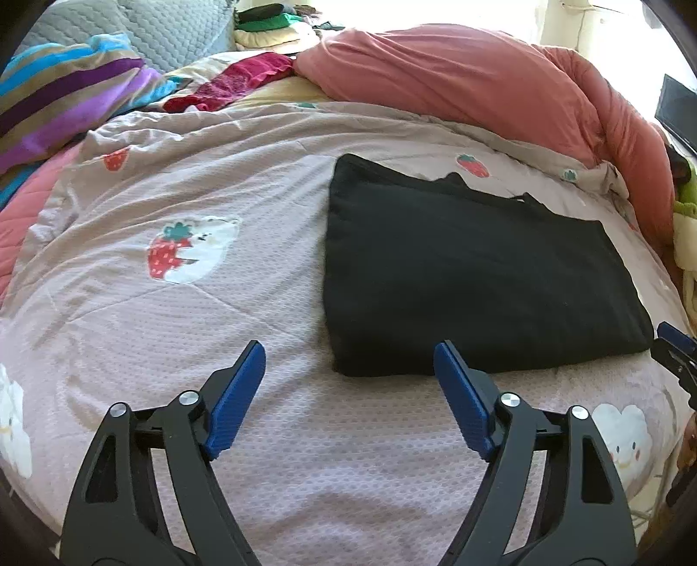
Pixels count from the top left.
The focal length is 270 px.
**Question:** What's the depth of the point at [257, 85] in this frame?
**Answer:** 23.6 inches

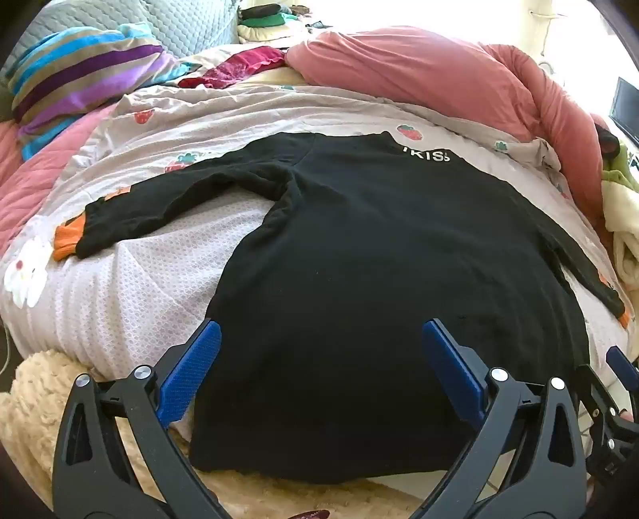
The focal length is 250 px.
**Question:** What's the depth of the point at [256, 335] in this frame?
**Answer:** 5.6 inches

